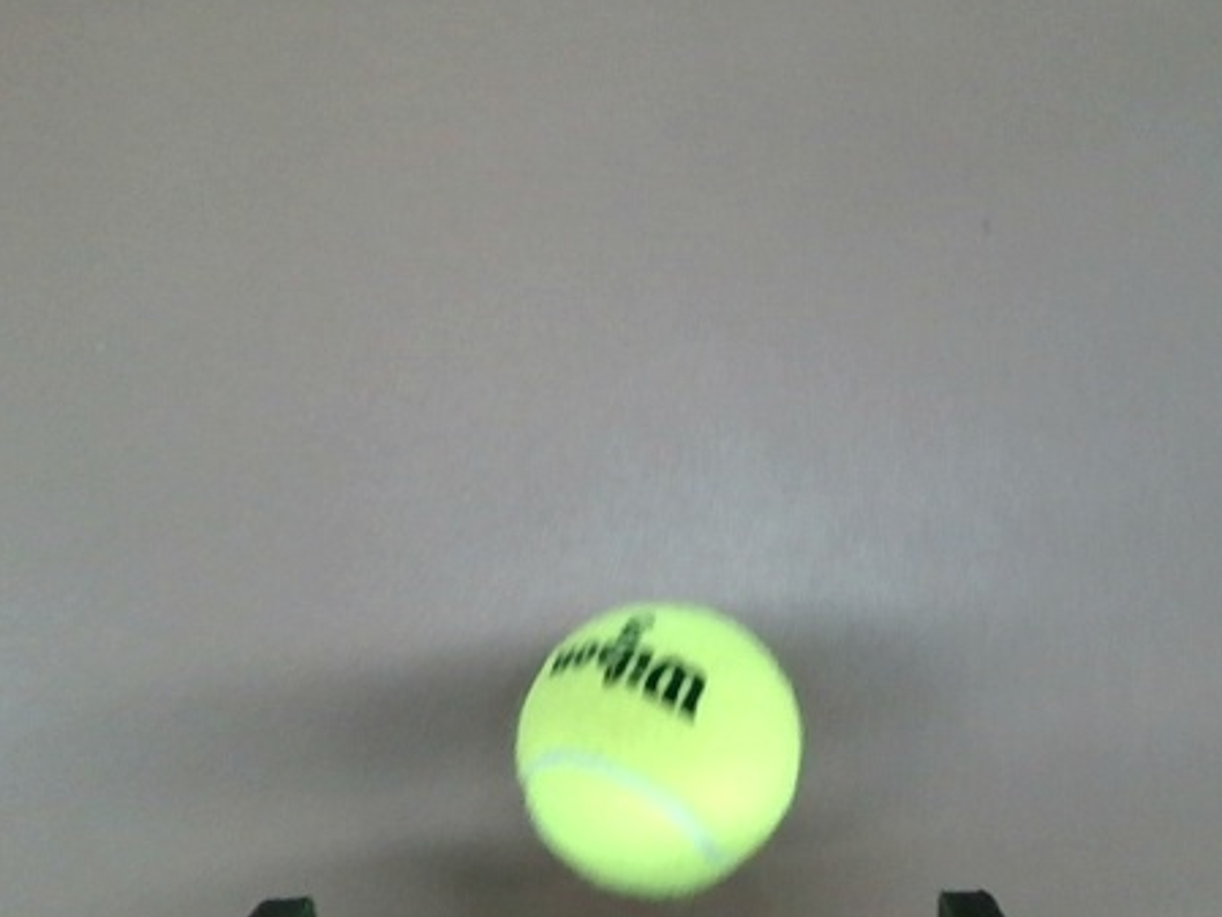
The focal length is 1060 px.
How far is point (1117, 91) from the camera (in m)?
0.305
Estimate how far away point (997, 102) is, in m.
0.305
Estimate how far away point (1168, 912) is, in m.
0.284
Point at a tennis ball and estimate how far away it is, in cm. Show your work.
Location: (654, 744)
Opposite edges: (553, 853), (761, 645)
Apparent size = sqrt((761 - 553)^2 + (853 - 645)^2) = 294 px
True size ≈ 7.2 cm
Depth = focal length * true size / apparent size = 1060 * 7.2 / 294 = 26.0 cm
